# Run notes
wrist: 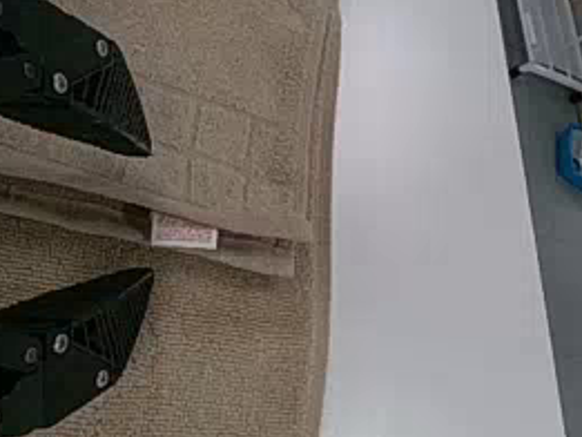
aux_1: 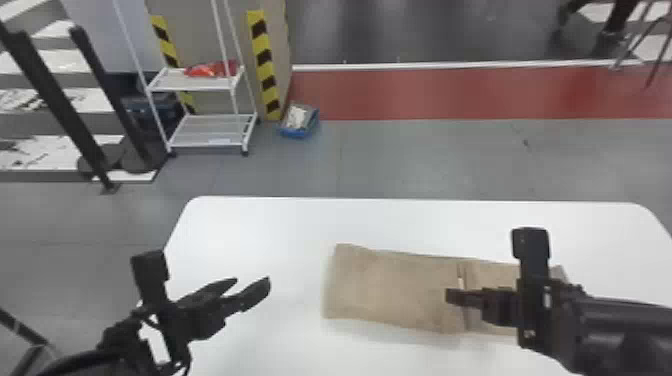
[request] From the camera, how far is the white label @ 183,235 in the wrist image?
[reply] From where the picture was taken, the white label @ 183,235 in the wrist image is about 0.208 metres away.
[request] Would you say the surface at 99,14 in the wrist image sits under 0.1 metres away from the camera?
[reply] no
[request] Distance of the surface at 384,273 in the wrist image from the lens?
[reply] The distance between the lens and the surface at 384,273 in the wrist image is 0.286 metres.
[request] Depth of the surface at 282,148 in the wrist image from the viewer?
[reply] The camera's distance to the surface at 282,148 in the wrist image comes out to 0.251 metres.
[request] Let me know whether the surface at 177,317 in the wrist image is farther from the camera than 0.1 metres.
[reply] yes
